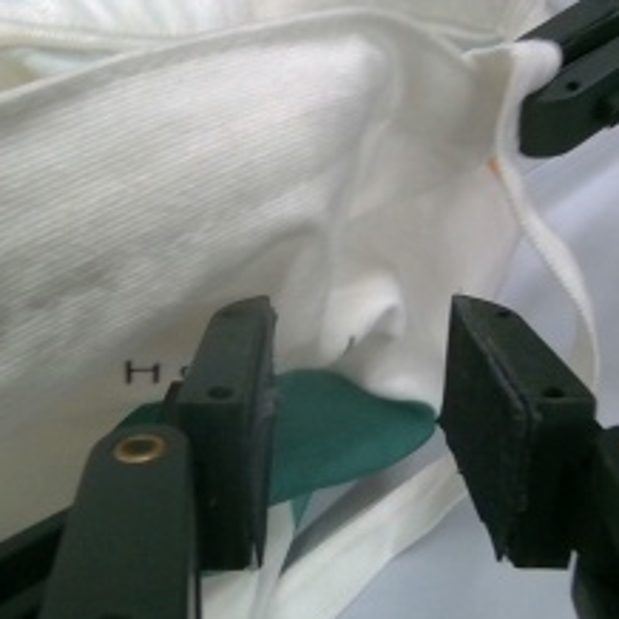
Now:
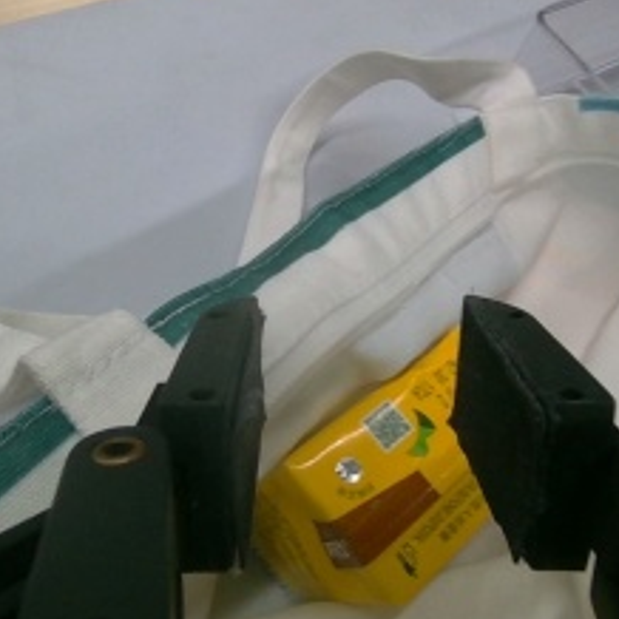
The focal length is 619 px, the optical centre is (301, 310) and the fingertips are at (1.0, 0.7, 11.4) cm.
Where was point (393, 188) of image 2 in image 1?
out of view
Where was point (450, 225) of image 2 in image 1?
[195, 37]
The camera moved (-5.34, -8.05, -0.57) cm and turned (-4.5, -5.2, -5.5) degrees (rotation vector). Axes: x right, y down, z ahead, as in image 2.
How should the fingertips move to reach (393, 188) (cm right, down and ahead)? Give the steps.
In image 1: out of view, so can't triangulate
Depth by eye ~ 18.8 cm
Right of the camera = (x - centre x) * depth / focal length = (393 - 301) * 18.8 / 619 = 2.8 cm
Down from the camera = (y - centre y) * depth / focal length = (188 - 310) * 18.8 / 619 = -3.7 cm
Offset = (right, down, depth) - fingertips = (2.8, -3.7, 18.8) - (1.0, 0.7, 11.4) = (1.8, -4.4, 7.4) cm
Between the fingers? no
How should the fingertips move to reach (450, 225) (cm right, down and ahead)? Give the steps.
In image 1: (195, 37)
Lens distortion: small
Corrected for the turn = (195, 37) rotated by (4.5, 5.2, 5.5) degrees = (279, -27)
Parallax in y = -27 - 225 = -252 px
Pixels from centre = -27 - 310 = -337 px
Depth = (focal length * move down - pixels from centre * move ahead) / parallax = (619 * (-8.05) - (-337) * (-0.57)) / (-252) = (-4982.95 - 192.09) / (-252) = -5175.04 / (-252) = 20.5 cm
Right of the camera = (x - centre x) * depth / focal length = (450 - 301) * 20.5 / 619 = 4.9 cm
Down from the camera = (y - centre y) * depth / focal length = (225 - 310) * 20.5 / 619 = -2.8 cm
Offset = (right, down, depth) - fingertips = (4.9, -2.8, 20.5) - (1.0, 0.7, 11.4) = (3.9, -3.5, 9.1) cm
Between the fingers? no
